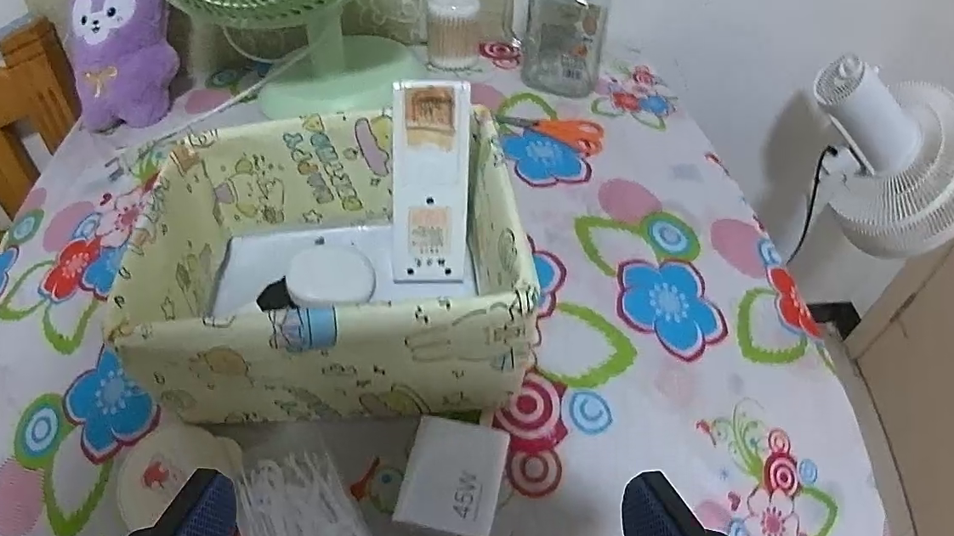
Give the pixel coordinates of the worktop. (679, 398)
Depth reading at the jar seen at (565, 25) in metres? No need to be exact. 0.41
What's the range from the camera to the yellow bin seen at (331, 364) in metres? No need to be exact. 0.23
